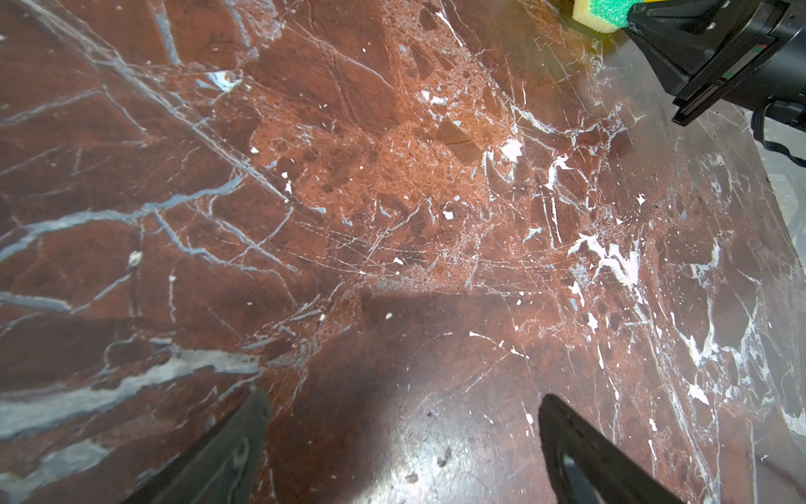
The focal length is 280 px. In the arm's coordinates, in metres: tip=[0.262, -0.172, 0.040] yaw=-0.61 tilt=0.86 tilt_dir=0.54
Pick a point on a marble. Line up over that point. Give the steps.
Marble: pixel (390, 211)
Going straight down, the gripper lands at: (369, 395)
Error right in the image ≈ 0.007 m
Error up in the image ≈ 0.082 m
Image right, in the arm's axes = (cos(yaw), sin(yaw)) = (cos(-0.61), sin(-0.61)) = (0.820, -0.573)
Image up, in the arm's axes = (-sin(yaw), cos(yaw)) = (0.573, 0.820)
Move = error right × image right + error up × image up = 0.007 × (0.820, -0.573) + 0.082 × (0.573, 0.820) = (0.053, 0.063) m
Target = tip + move = (0.262, -0.172) + (0.053, 0.063) = (0.315, -0.109) m
Length of the move = √(0.053² + 0.063²) = 0.082 m
Lined up before the move (within 0.02 m)? 0.082 ≥ 0.02, so no
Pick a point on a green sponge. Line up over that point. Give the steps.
Green sponge: pixel (603, 19)
Going straight down, the gripper lands at: (369, 395)
Error right in the image ≈ 0.214 m
Error up in the image ≈ 0.296 m
Image right, in the arm's axes = (cos(yaw), sin(yaw)) = (cos(-0.61), sin(-0.61)) = (0.820, -0.573)
Image up, in the arm's axes = (-sin(yaw), cos(yaw)) = (0.573, 0.820)
Move = error right × image right + error up × image up = 0.214 × (0.820, -0.573) + 0.296 × (0.573, 0.820) = (0.345, 0.120) m
Target = tip + move = (0.262, -0.172) + (0.345, 0.120) = (0.607, -0.052) m
Length of the move = √(0.345² + 0.120²) = 0.365 m
Lined up before the move (within 0.02 m)? 0.365 ≥ 0.02, so no
